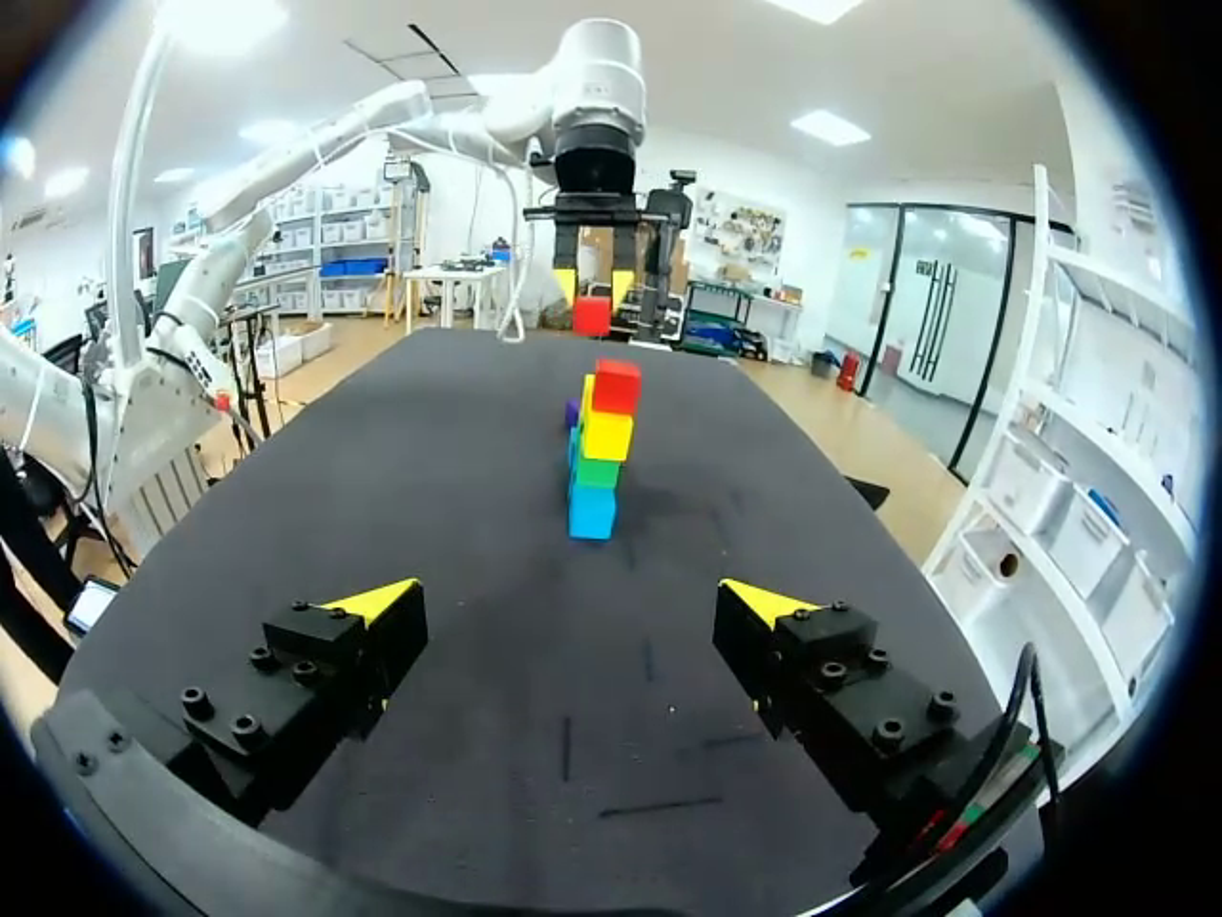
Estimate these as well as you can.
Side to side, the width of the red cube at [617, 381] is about 3.2 cm.
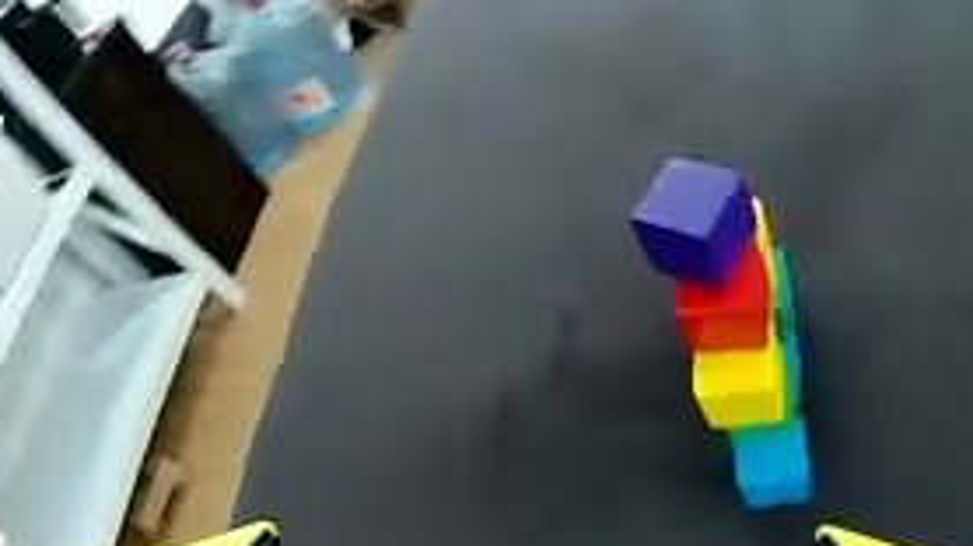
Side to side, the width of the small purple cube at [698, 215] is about 3.9 cm.
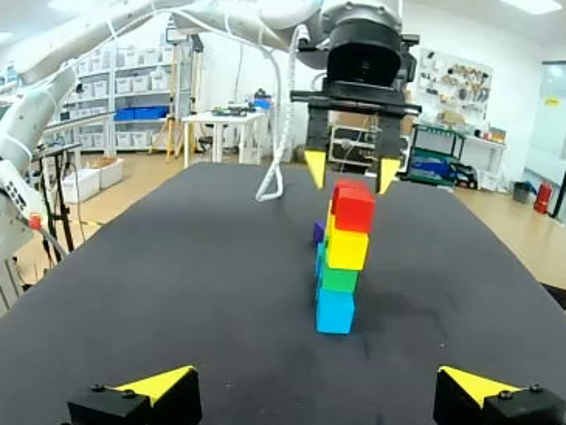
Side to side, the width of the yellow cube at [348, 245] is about 3.3 cm.
